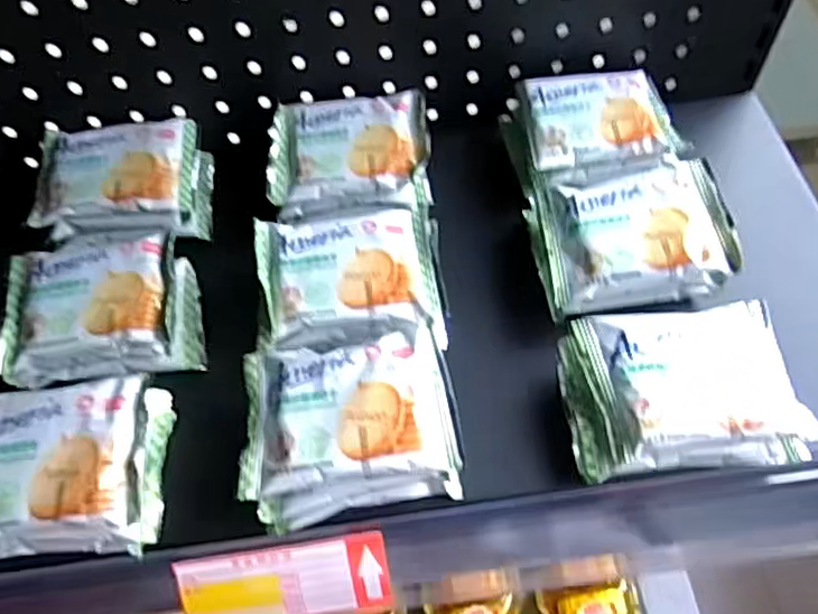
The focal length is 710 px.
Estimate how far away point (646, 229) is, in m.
0.349
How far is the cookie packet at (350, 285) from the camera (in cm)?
35.2
